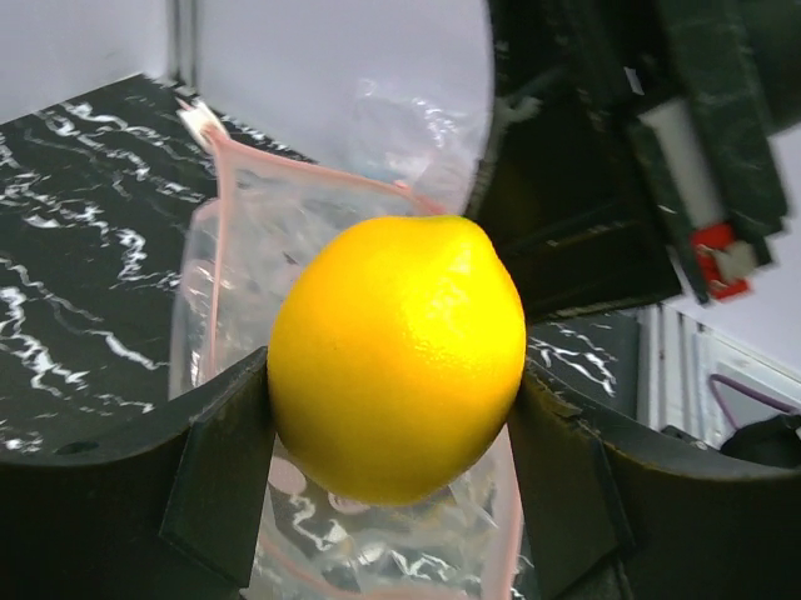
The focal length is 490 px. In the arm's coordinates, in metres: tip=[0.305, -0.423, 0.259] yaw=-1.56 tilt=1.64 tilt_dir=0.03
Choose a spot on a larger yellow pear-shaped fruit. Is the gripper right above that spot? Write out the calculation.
Larger yellow pear-shaped fruit: pixel (396, 355)
Spot straight below the gripper: (396, 367)
Error right in the image ≈ -0.010 m
Error up in the image ≈ -0.025 m (as if seen from straight overhead; perspective puts the point's pixel above the landing spot)
Image right, in the arm's axes = (cos(yaw), sin(yaw)) = (cos(-1.56), sin(-1.56)) = (0.011, -1.000)
Image up, in the arm's axes = (-sin(yaw), cos(yaw)) = (1.000, 0.011)
Move = error right * image right + error up * image up = -0.010 * (0.011, -1.000) + (-0.025) * (1.000, 0.011) = (-0.025, 0.010) m
New position = tip + move = (0.305, -0.423) + (-0.025, 0.010) = (0.280, -0.413) m
Length of the move = sqrt((-0.025)^2 + 0.010^2) = 0.027 m
Lined up (within 0.02 m)? 0.027 >= 0.02, so no
